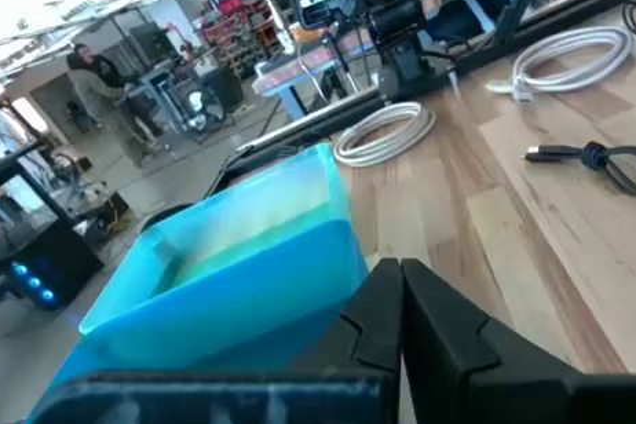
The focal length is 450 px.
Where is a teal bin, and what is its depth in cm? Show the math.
Pixel: (238, 276)
Endpoints: (58, 372), (351, 231)
Apparent size = sqrt((351 - 58)^2 + (372 - 231)^2) = 325 px
Actual size: about 25.5 cm
Depth = focal length * actual size / apparent size = 450 * 25.5 / 325 = 35.3 cm
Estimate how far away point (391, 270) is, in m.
0.097
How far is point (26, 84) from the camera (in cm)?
433.2
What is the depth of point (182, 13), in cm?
460.7
